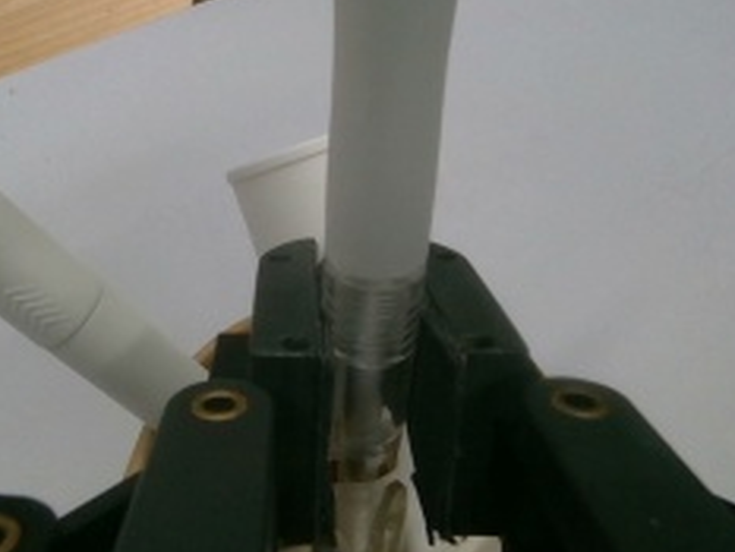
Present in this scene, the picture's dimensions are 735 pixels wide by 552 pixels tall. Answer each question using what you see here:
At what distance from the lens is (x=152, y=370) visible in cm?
8.1

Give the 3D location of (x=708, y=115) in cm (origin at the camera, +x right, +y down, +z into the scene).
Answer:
(14.6, -7.0, 31.4)

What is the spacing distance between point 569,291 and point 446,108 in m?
0.095

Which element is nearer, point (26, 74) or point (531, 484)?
point (531, 484)

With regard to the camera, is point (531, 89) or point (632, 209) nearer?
point (632, 209)

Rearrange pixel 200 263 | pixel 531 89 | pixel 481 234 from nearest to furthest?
pixel 200 263
pixel 481 234
pixel 531 89

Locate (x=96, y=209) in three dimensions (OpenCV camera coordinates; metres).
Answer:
(-0.095, -0.023, 0.228)

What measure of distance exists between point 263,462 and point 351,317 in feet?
0.084

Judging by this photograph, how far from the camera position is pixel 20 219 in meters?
0.086

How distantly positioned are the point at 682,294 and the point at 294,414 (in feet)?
0.685

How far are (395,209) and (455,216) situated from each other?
17.9 cm

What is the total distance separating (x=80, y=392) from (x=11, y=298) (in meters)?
0.114

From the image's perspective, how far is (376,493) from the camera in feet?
0.305

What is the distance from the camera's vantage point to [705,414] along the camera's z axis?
0.224 metres

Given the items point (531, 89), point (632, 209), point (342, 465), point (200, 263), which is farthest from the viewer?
point (531, 89)

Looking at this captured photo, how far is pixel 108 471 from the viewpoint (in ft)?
0.588

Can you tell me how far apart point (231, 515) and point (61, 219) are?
0.638ft

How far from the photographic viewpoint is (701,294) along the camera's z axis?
25.3 centimetres

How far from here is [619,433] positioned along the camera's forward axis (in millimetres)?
71

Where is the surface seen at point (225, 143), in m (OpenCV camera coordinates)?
(-0.055, -0.051, 0.257)

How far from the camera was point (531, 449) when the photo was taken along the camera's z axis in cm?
7.2

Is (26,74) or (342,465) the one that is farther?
(26,74)

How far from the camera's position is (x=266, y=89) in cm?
27.8
